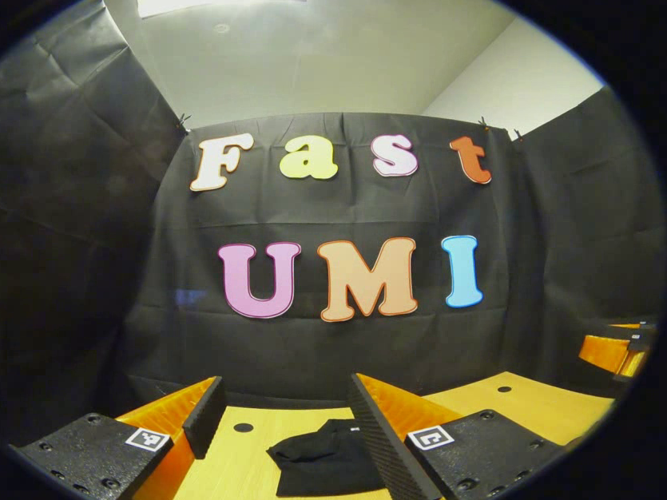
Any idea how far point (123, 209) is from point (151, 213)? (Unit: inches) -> Approx. 7.8 inches
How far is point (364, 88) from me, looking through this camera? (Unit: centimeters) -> Approx. 184.9 centimeters
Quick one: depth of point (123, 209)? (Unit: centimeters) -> Approx. 62.3 centimeters
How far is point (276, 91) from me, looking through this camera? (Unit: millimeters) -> Approx. 1813 millimeters
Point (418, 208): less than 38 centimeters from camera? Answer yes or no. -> No
